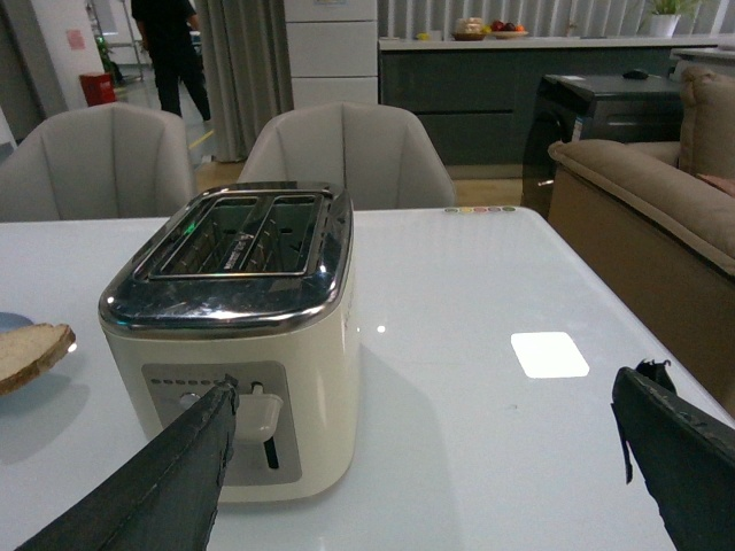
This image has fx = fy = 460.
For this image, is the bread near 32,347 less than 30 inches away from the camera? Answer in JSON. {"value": true}
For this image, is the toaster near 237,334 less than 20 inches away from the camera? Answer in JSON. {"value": true}
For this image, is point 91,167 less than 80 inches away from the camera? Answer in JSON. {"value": true}
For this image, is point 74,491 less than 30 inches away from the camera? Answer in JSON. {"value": true}
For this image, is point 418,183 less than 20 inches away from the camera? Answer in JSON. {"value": false}
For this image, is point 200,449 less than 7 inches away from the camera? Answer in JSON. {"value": true}
